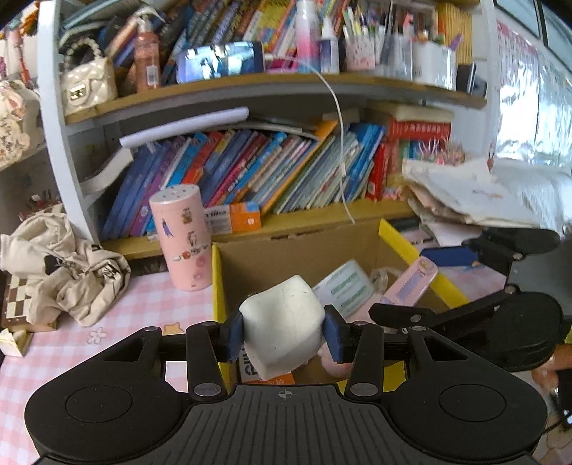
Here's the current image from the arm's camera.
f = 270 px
**Question:** closer one? the point at (275,245) / the point at (219,294)
**Answer:** the point at (219,294)

**Question:** Depth to the point at (144,269), please.
**Answer:** 48.4 cm

**Question:** How far is the point at (80,184) located from the point at (73,147)?
**Answer:** 7.8 cm

